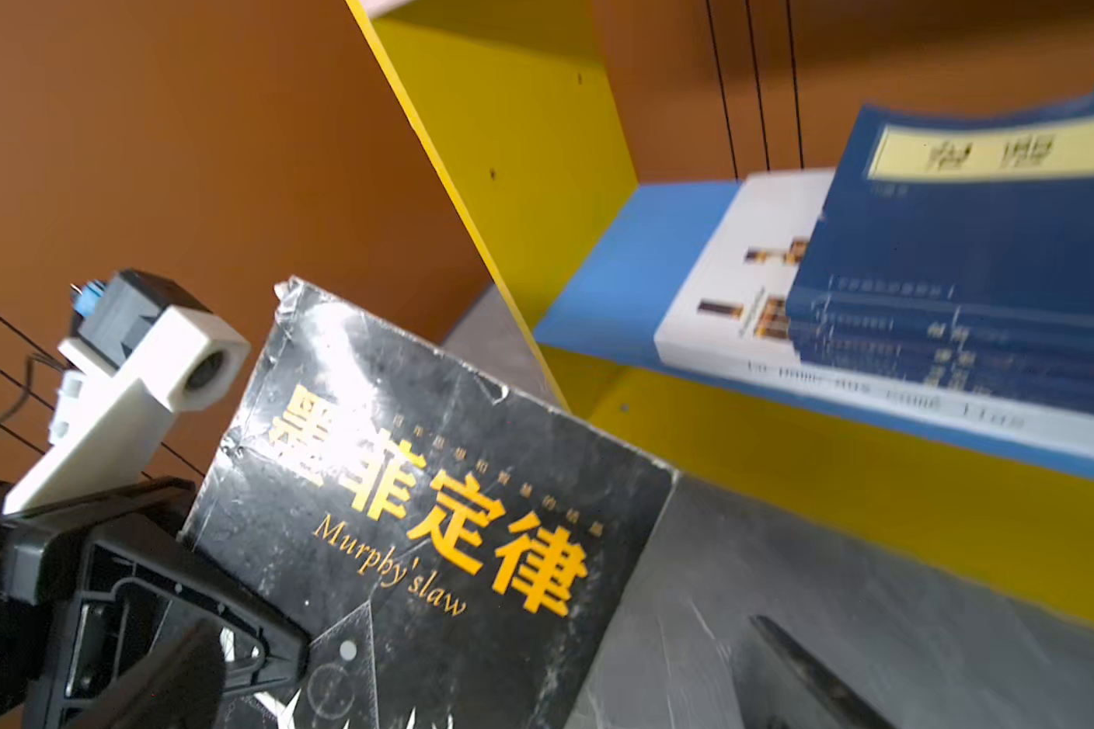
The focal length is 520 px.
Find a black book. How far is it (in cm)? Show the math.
Position in the image: (438, 522)
Edges: (188, 523), (575, 698)
Apparent span = √((575 - 188)² + (698 - 523)²) = 425 px
Actual span ≈ 14.8 cm
Depth = focal length · actual span / apparent span = 520 · 14.8 / 425 = 18.1 cm
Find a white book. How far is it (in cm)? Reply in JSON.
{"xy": [722, 331], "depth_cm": 33.0}
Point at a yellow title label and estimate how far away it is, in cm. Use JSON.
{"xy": [1064, 147], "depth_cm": 24.4}
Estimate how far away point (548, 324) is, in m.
0.461
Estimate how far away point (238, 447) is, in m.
0.195
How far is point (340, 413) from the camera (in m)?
0.188
